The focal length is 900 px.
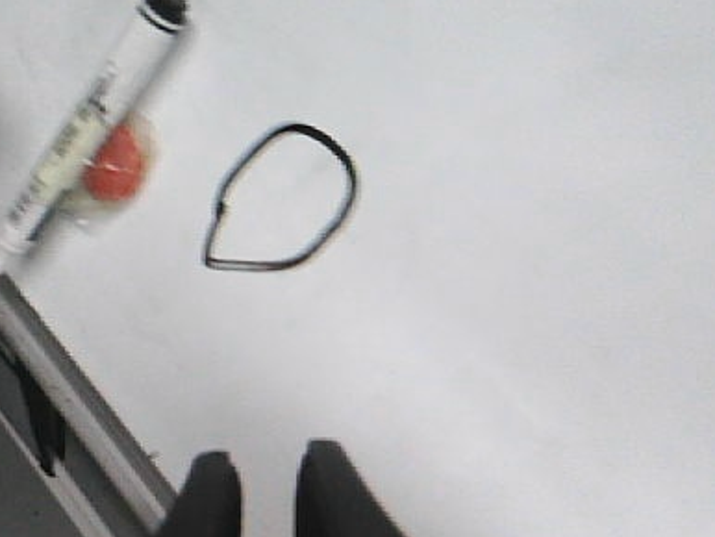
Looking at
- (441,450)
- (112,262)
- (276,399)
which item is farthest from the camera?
(112,262)

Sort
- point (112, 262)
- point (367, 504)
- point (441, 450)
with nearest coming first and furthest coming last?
1. point (367, 504)
2. point (441, 450)
3. point (112, 262)

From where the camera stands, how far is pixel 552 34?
246mm

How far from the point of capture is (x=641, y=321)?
24.3 centimetres

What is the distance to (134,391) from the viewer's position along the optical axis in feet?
1.109

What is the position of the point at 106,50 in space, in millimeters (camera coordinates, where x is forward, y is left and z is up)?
(323, 91, 79)

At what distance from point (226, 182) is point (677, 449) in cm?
15.9

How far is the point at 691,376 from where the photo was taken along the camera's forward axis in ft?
0.784

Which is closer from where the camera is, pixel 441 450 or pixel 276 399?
pixel 441 450

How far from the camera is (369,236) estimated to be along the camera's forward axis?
0.280 metres

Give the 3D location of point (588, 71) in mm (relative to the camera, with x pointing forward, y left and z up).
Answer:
(243, -59, 51)

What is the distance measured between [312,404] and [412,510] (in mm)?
46

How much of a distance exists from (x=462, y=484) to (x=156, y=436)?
122 millimetres

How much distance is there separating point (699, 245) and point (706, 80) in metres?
0.040

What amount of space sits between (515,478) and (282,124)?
12.9 centimetres

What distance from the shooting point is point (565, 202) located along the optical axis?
0.818 ft

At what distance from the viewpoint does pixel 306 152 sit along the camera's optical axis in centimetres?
28.8

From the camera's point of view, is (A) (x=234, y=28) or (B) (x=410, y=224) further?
(A) (x=234, y=28)

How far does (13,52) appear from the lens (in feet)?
1.139

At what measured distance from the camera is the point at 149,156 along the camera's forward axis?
1.049 ft

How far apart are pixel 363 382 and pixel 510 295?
5.7cm

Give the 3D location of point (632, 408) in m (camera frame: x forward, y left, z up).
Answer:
(0.247, -0.072, -0.037)

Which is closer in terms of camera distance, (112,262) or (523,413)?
(523,413)
